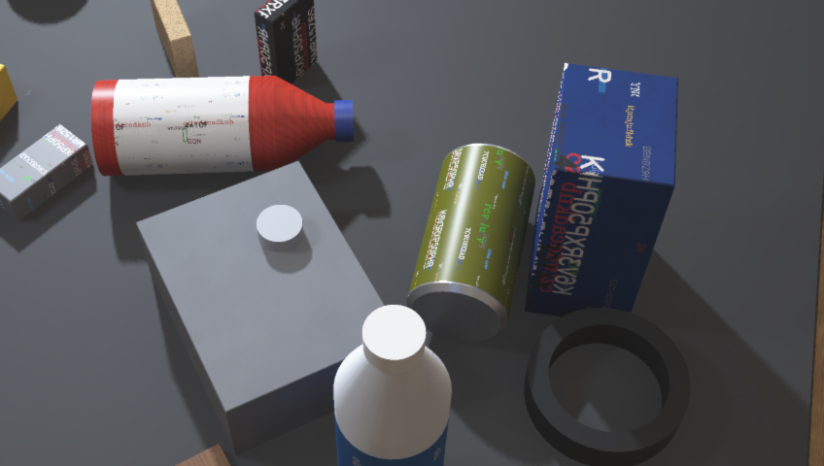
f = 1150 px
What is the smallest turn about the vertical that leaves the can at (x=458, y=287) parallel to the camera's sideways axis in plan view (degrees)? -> 78 deg.
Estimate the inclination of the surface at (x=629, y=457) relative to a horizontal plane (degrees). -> 90 deg.
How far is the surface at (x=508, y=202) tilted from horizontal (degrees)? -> 34 deg.
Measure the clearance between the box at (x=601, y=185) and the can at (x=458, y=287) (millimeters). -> 4 millimetres.
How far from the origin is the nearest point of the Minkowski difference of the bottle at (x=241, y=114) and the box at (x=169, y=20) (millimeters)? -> 36 millimetres.
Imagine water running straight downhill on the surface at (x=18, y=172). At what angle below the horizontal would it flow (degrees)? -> 0 deg.
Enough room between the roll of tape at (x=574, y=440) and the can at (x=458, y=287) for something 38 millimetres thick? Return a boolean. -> False
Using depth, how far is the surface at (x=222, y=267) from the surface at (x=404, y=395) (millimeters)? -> 204 millimetres.
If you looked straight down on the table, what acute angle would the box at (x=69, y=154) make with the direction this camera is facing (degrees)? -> 38 deg.
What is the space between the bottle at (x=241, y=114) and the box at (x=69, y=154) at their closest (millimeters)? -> 12 millimetres.
